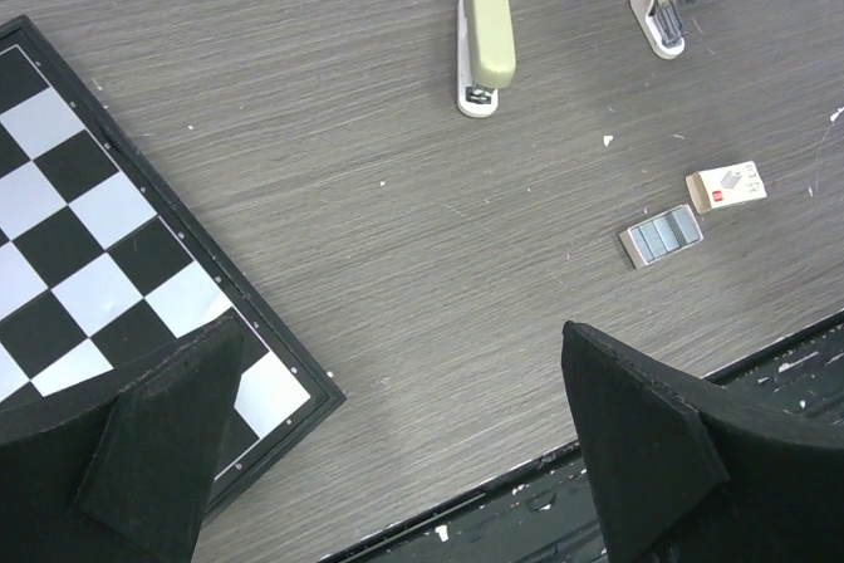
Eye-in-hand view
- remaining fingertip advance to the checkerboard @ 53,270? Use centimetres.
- Roughly 11.2 centimetres.
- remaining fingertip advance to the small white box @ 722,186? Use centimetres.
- Roughly 22.7 centimetres.
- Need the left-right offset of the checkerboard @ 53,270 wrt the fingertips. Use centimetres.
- That's 20.1 centimetres left.
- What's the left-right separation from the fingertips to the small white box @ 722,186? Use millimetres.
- About 240 millimetres right, I think.
